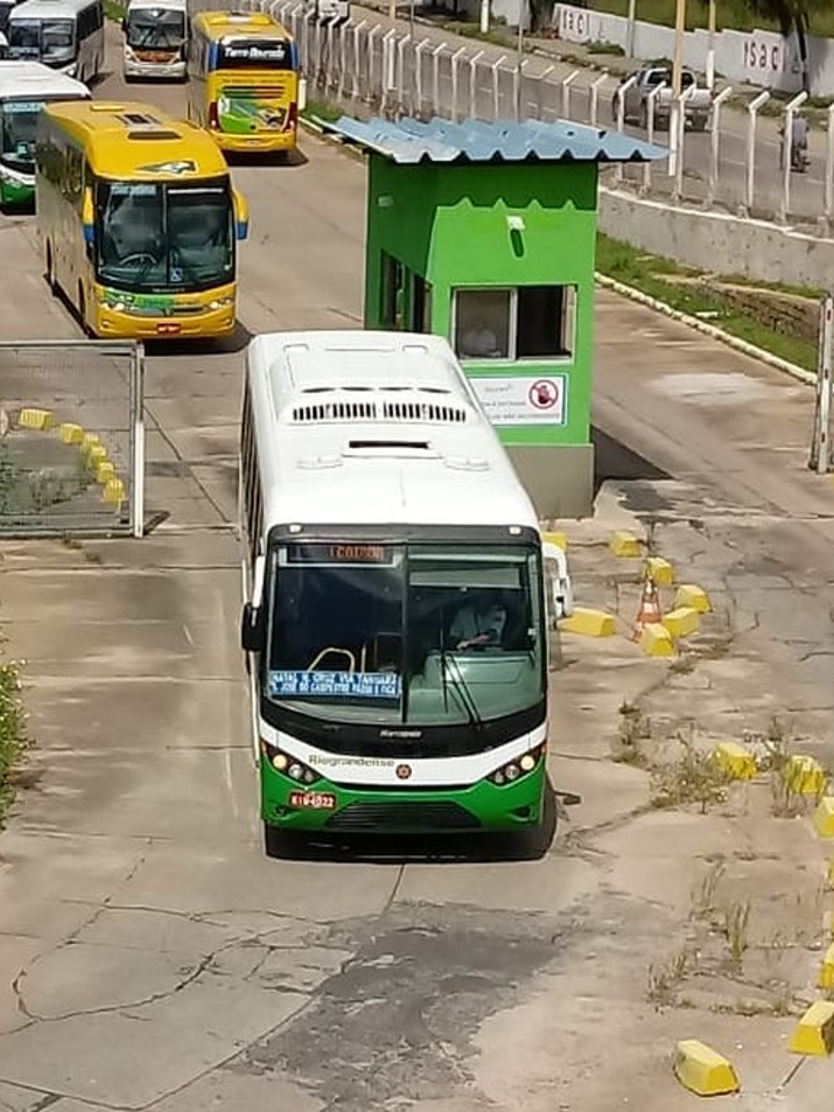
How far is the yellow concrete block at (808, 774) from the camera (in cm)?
1625.0
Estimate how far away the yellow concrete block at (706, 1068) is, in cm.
1174.2
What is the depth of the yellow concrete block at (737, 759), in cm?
1662.5
